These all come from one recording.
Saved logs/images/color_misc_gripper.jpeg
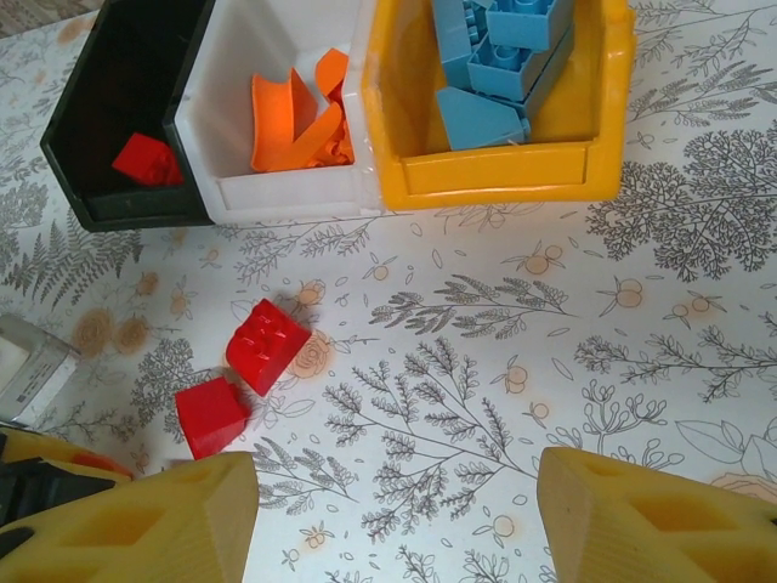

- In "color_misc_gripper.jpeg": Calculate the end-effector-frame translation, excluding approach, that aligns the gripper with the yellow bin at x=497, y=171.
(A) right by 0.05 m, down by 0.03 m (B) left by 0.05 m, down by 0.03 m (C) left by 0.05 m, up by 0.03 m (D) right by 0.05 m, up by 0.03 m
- D
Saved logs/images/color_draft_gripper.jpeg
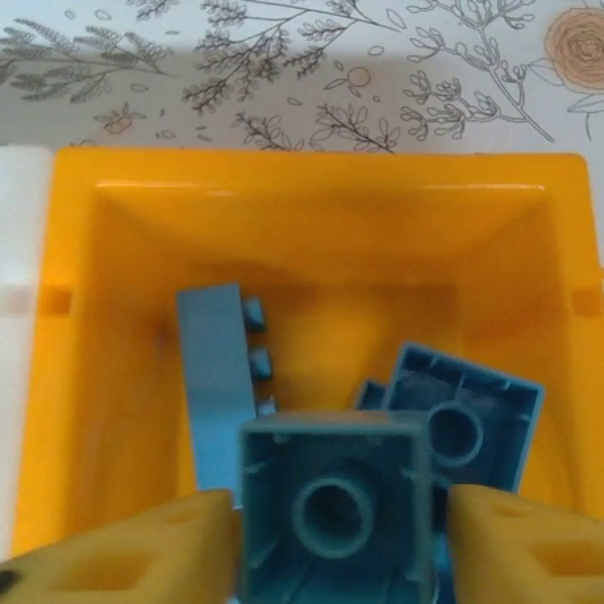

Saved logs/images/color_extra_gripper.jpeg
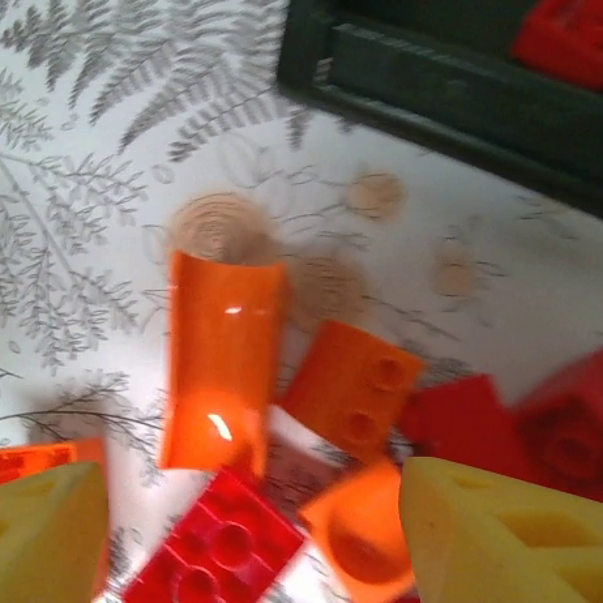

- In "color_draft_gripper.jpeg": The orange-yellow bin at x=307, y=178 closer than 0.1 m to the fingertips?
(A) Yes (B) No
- A
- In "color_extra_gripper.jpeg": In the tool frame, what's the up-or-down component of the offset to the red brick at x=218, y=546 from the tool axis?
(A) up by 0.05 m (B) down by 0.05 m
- B
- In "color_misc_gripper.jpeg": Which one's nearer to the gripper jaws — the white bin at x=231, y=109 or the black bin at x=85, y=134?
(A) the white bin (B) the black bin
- A
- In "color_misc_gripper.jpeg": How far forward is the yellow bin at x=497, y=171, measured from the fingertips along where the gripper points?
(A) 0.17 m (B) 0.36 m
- A
